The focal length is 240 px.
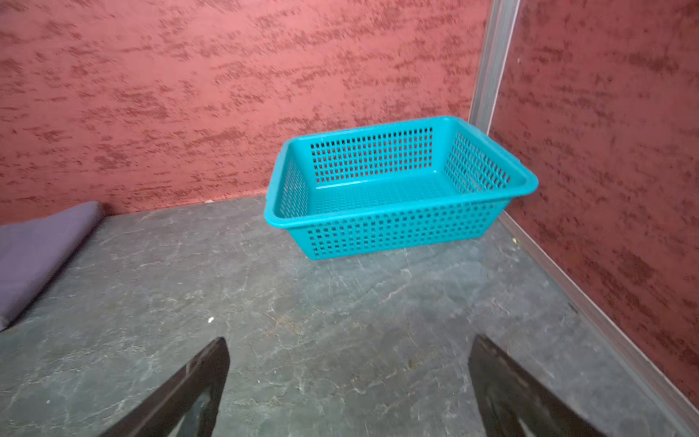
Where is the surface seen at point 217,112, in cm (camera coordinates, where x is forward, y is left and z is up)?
(47.1, 24.5, 18.2)

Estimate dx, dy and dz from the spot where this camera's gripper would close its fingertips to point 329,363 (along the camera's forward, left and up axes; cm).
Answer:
(17.6, 1.8, -10.3)

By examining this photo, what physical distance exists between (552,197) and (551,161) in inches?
2.12

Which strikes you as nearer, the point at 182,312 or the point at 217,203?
the point at 182,312

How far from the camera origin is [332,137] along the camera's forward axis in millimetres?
491

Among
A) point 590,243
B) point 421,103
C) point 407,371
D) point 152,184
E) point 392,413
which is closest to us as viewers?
point 392,413

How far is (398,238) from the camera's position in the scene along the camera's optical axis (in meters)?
0.358

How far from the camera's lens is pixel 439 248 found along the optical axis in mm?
379

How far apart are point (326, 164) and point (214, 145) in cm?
23.3

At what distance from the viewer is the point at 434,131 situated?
498 mm

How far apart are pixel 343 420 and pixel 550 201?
41.7cm

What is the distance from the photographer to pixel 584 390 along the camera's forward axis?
23.1 centimetres

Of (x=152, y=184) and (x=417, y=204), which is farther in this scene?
(x=152, y=184)

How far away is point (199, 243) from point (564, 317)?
1.790 feet

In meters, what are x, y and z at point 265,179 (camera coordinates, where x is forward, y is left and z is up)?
(0.563, 0.184, 0.074)

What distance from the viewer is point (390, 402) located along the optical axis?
240 mm

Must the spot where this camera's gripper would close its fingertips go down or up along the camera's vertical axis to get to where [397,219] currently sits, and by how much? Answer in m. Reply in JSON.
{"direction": "up", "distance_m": 0.045}

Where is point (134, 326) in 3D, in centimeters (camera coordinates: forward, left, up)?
(33.1, 28.5, -14.1)

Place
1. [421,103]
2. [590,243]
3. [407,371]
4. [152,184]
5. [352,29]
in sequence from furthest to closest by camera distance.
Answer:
1. [152,184]
2. [421,103]
3. [352,29]
4. [590,243]
5. [407,371]

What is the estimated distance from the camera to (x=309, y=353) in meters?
0.282

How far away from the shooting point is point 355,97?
48.0cm

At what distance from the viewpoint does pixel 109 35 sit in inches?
15.34

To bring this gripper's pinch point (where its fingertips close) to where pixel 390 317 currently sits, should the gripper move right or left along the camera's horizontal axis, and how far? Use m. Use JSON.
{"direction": "right", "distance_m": 0.056}

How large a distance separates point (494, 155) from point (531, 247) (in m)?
0.174

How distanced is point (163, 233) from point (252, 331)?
1.018 feet

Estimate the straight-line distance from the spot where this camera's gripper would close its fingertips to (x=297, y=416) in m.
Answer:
0.201
